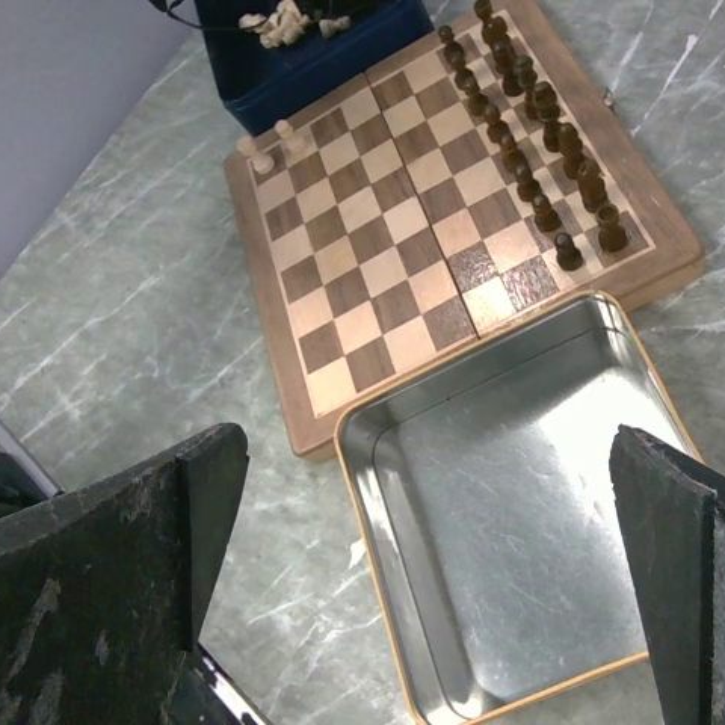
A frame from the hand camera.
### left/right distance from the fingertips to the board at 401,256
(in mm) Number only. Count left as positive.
30

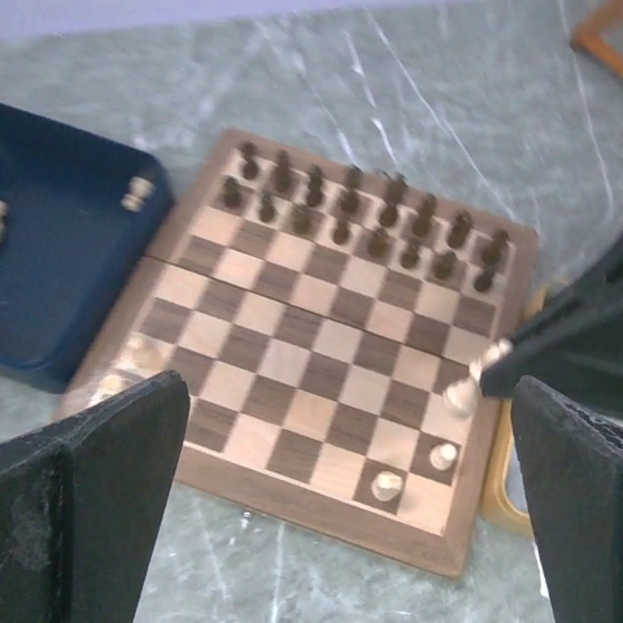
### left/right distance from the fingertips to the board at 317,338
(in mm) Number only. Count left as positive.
35

